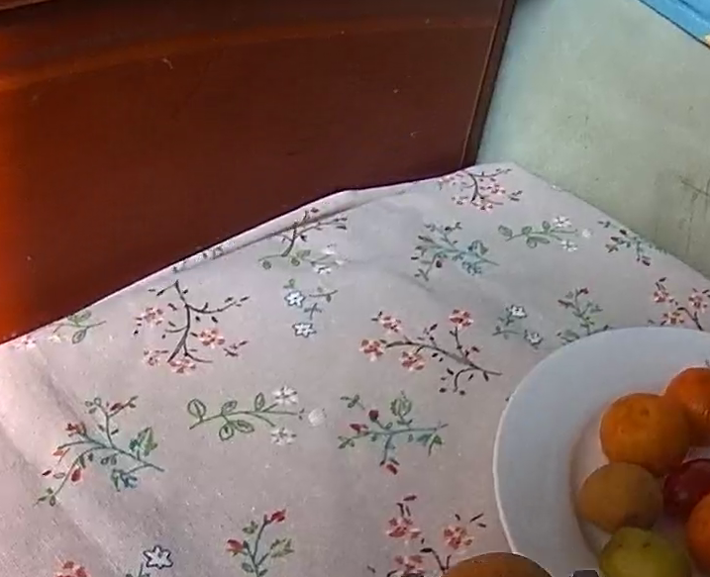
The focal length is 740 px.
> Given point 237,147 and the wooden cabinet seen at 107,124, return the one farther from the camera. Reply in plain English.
Of point 237,147 and the wooden cabinet seen at 107,124, the one sitting further away is point 237,147.
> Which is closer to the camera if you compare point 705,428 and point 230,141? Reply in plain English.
Weighing point 705,428 against point 230,141 for camera distance, the nearer is point 705,428.
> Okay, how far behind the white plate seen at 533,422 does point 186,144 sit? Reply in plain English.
Depth-wise, point 186,144 exceeds the white plate seen at 533,422 by 60 millimetres.
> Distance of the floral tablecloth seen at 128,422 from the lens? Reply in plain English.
The floral tablecloth seen at 128,422 is at a depth of 269 millimetres.
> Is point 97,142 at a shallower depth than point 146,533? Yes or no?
no
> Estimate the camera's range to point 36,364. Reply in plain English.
The distance between the lens and point 36,364 is 286 millimetres.
